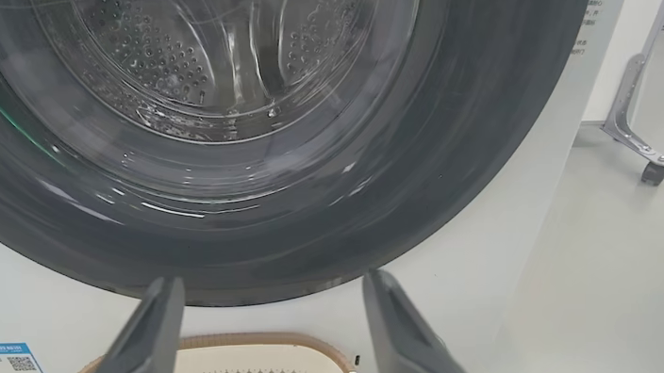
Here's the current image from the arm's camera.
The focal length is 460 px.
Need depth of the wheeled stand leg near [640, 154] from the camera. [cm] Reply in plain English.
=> The wheeled stand leg near [640, 154] is at a depth of 114.5 cm.
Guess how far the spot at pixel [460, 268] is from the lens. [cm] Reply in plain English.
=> The spot at pixel [460, 268] appears at a camera distance of 48.2 cm.
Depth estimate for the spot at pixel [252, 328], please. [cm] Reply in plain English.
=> The spot at pixel [252, 328] is at a depth of 48.6 cm.
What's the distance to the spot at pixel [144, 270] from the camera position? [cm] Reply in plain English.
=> The spot at pixel [144, 270] lies at roughly 38.3 cm from the camera.
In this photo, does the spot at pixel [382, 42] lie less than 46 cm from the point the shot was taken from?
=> yes
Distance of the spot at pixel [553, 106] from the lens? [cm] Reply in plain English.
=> The spot at pixel [553, 106] sits 40.3 cm from the camera.
